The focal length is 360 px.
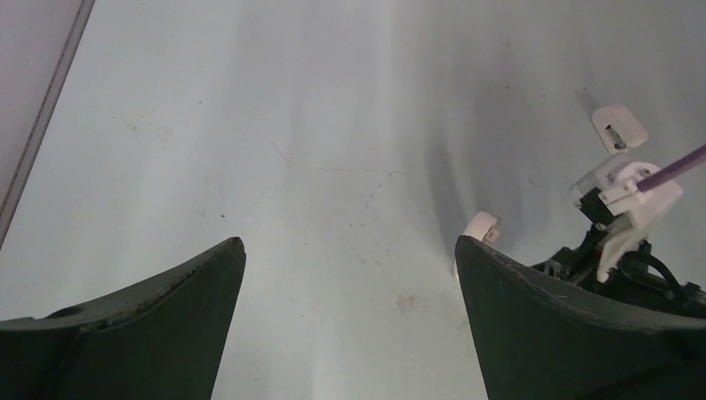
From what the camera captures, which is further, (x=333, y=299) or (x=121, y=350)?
(x=333, y=299)

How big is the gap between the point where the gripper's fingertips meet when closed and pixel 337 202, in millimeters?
245

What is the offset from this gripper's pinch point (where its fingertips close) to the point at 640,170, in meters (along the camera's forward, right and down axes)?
(0.075, 0.183, -0.037)

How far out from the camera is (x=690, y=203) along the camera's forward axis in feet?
1.535

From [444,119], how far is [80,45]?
1.417 ft

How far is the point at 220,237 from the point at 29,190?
0.191 meters

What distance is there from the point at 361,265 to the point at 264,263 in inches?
3.96

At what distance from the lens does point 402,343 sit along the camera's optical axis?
0.363 metres

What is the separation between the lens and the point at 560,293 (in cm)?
8.5

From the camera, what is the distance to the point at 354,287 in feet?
1.218

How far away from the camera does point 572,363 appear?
0.230 ft

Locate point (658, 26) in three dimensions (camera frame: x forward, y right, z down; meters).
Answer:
(0.555, 0.475, -0.273)

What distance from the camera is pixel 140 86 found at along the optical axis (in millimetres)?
397

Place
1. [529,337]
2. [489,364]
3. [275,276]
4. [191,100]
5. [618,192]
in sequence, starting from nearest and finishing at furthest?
[529,337]
[489,364]
[618,192]
[275,276]
[191,100]

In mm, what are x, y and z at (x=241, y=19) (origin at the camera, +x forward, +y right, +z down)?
(441, -142, -225)

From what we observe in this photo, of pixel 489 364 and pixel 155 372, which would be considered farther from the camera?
pixel 489 364

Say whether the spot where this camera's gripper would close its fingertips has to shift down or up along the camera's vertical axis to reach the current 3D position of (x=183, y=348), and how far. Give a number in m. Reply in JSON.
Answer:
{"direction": "down", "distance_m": 0.022}

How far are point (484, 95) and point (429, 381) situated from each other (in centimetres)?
34.9

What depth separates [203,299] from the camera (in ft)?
0.351

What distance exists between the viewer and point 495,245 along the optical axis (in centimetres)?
40.9

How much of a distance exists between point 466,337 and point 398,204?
0.518 ft

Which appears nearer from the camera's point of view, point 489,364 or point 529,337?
point 529,337

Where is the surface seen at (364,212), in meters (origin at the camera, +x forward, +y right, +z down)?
(0.395, 0.009, 0.013)

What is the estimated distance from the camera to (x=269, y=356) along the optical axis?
341mm

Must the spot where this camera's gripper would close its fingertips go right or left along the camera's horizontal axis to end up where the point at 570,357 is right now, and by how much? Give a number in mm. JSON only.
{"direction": "right", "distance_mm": 45}

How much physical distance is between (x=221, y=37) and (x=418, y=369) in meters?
0.437

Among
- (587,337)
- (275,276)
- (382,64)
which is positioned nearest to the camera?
(587,337)
